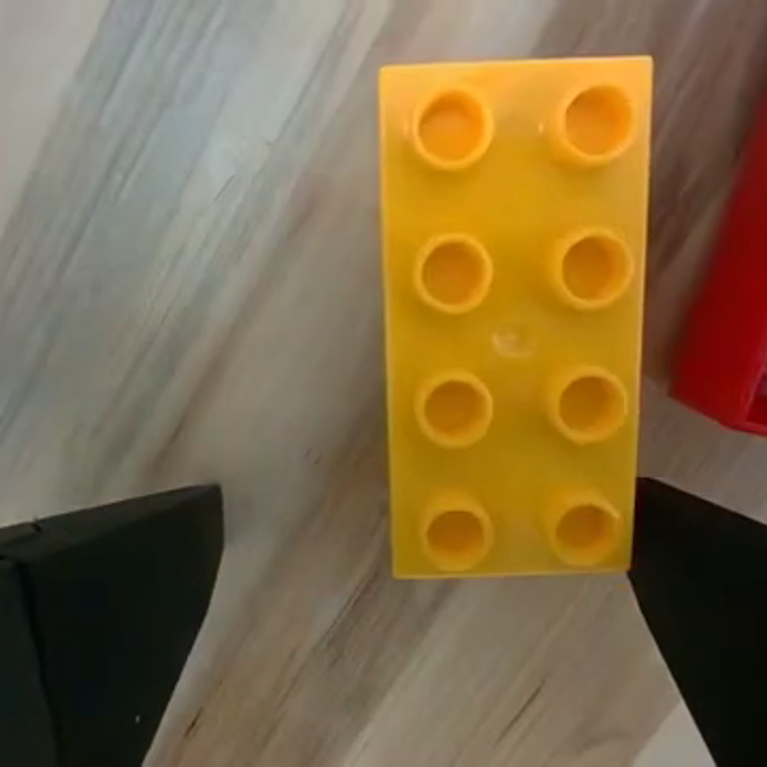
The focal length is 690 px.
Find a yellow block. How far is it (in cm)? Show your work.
Position in the image: (518, 320)
Endpoints: (515, 60), (515, 574)
Apparent size = 574 − 60 = 514 px
Physical size ≈ 6.0 cm
Distance from the camera = focal length × physical size / apparent size = 690 × 6.0 / 514 = 8.1 cm
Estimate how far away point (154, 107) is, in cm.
9.3
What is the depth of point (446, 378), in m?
0.080
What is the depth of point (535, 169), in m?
0.077
